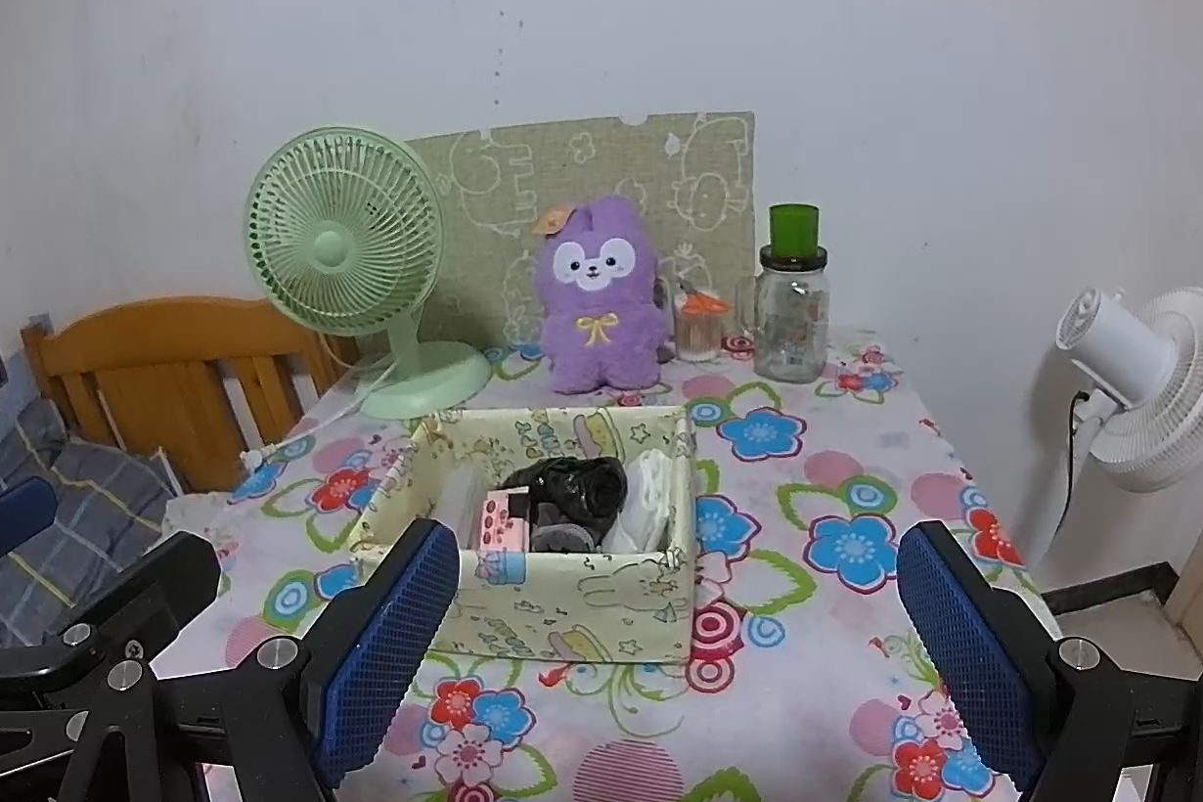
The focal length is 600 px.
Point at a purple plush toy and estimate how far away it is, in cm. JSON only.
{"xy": [601, 334], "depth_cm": 63.0}
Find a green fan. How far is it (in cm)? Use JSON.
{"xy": [340, 206], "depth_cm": 47.8}
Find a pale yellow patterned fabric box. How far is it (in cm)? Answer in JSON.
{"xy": [623, 608], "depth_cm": 30.5}
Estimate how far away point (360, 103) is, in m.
0.638
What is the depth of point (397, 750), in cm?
26.9
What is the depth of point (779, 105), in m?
0.654
